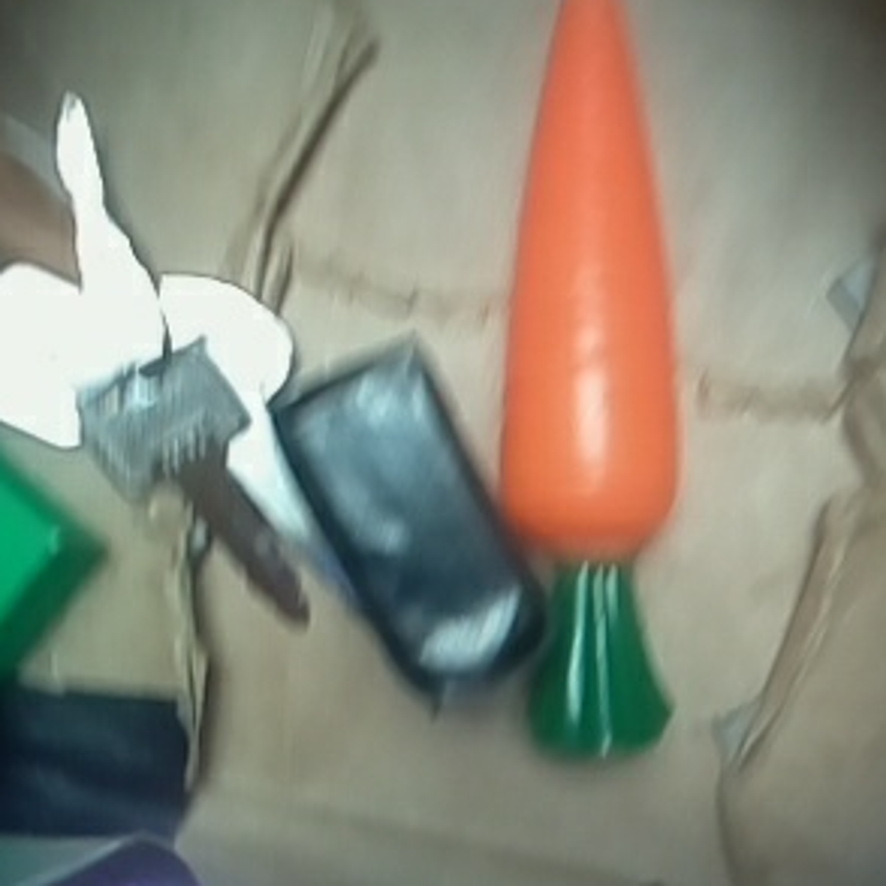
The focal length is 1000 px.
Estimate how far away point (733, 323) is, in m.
0.17
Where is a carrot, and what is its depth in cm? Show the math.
Pixel: (592, 432)
Endpoints: (507, 352), (673, 352)
Size in the image = 673 - 507 = 166 px
Physical size ≈ 2.6 cm
Depth = focal length × physical size / size in the image = 1000 × 2.6 / 166 = 15.7 cm
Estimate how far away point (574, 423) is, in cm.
15.3
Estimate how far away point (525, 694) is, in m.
0.17
